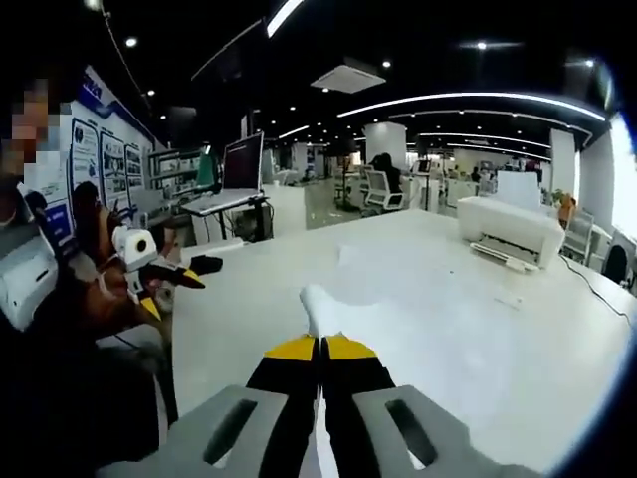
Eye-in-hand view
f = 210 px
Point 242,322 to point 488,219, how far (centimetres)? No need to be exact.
76cm
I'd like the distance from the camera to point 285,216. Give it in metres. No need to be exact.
2.24m
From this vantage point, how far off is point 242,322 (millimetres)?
328mm
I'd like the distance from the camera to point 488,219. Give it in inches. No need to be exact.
21in
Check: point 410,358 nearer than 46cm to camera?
Yep
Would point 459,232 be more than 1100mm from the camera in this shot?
Nope
